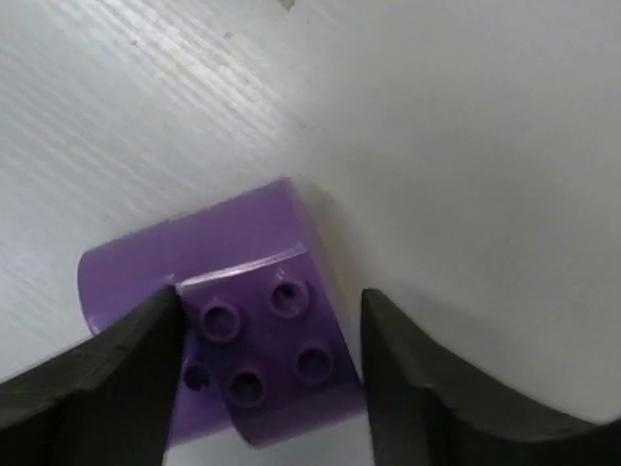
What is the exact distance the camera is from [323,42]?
17.1 centimetres

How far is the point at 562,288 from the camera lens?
0.593ft

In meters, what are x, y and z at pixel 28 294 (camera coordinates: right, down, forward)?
(-0.086, 0.019, 0.184)

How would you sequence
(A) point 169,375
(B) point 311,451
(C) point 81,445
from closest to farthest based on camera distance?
1. (C) point 81,445
2. (A) point 169,375
3. (B) point 311,451

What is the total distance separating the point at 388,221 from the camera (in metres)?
0.179

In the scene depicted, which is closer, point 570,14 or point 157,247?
point 157,247

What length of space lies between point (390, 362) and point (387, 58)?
0.100 meters

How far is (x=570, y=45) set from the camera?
0.170 meters

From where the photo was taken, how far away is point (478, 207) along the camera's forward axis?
0.582 feet

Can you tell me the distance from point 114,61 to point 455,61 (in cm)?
9.7

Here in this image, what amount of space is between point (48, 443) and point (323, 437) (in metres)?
0.134

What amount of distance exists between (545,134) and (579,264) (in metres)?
0.040

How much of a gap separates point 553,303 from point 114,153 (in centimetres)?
13.7

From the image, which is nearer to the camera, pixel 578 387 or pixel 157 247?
pixel 157 247

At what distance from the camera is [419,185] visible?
177 mm

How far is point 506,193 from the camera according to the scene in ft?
0.579

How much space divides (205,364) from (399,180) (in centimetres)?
7.6

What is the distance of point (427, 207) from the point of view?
178 millimetres

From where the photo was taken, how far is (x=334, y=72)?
17.2 cm

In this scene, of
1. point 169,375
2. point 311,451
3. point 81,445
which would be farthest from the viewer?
point 311,451

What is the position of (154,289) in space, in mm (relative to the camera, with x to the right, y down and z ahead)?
(-37, 13, 145)

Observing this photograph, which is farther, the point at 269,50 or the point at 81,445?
the point at 269,50

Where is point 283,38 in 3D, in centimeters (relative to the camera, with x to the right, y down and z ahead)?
(-0.8, -5.5, 17.1)
